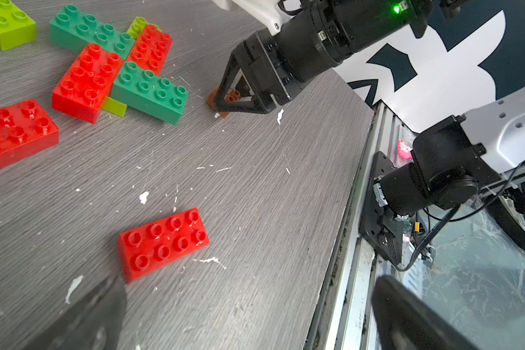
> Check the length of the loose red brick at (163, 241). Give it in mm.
64 mm.
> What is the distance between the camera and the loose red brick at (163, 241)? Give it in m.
0.199 m.
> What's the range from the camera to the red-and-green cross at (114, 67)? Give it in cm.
23.7 cm.
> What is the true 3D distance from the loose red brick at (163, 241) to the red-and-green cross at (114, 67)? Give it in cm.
15.2 cm.
